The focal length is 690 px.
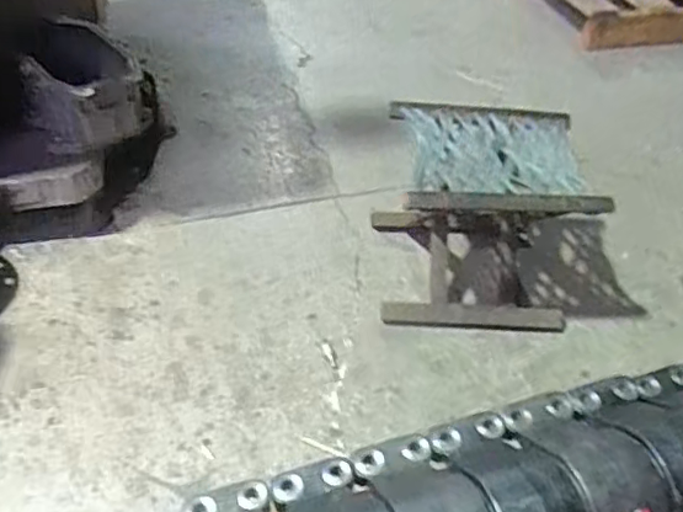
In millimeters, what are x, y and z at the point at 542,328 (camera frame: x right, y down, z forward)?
(298, 107, 1026)

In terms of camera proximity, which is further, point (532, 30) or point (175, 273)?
point (532, 30)

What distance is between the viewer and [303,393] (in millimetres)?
945

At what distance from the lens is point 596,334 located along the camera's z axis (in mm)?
1032

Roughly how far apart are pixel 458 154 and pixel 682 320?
0.438 metres

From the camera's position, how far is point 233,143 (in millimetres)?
1354

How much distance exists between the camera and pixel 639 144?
1.325 metres

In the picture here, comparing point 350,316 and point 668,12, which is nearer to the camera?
point 350,316

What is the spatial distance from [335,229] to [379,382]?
32.5 cm

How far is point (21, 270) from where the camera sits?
3.673ft

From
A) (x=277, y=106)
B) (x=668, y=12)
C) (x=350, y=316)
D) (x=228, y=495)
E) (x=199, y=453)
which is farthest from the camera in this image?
(x=668, y=12)

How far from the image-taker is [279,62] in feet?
5.003

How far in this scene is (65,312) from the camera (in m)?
1.051

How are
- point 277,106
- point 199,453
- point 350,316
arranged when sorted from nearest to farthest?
point 199,453 → point 350,316 → point 277,106

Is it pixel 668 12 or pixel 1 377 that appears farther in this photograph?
pixel 668 12

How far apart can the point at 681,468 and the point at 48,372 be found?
2.589 ft

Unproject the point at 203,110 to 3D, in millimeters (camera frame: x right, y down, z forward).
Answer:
(-294, -311, 1472)

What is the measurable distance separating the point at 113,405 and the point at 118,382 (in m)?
0.039

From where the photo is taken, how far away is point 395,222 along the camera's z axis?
1.178 meters

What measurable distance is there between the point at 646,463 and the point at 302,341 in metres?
0.502

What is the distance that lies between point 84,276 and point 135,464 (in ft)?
1.190

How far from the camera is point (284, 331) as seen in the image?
1021mm

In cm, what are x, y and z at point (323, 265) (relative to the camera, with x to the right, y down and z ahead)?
(-3.0, 1.5, 112.2)
